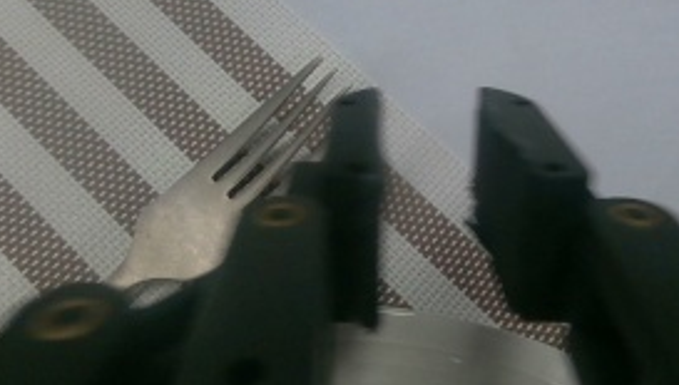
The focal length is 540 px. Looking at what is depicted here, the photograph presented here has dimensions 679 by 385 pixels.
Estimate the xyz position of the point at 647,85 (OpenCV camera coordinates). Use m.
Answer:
(0.087, -0.030, 0.143)

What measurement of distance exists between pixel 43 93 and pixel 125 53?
2.3 cm

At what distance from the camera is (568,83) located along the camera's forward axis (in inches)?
5.67

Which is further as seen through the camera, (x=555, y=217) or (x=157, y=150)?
(x=157, y=150)

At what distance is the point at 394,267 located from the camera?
0.132 meters

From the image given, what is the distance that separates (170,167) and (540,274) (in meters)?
0.096

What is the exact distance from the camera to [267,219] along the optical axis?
0.081 m

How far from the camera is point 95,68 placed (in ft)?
0.491

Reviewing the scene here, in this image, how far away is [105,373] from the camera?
5.9cm

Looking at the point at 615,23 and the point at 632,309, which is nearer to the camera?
the point at 632,309

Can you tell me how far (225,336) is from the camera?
0.061 metres

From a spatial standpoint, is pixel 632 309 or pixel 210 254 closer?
pixel 632 309

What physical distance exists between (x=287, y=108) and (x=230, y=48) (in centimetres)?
2.3

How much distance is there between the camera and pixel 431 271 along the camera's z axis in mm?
131

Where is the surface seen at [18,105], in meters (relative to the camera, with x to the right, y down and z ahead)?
(-0.082, -0.023, 0.147)

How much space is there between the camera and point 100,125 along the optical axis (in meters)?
0.145

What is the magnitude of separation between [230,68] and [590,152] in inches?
3.92

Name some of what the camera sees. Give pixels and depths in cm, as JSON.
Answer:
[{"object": "metal fork", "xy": [202, 197], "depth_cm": 14.0}]
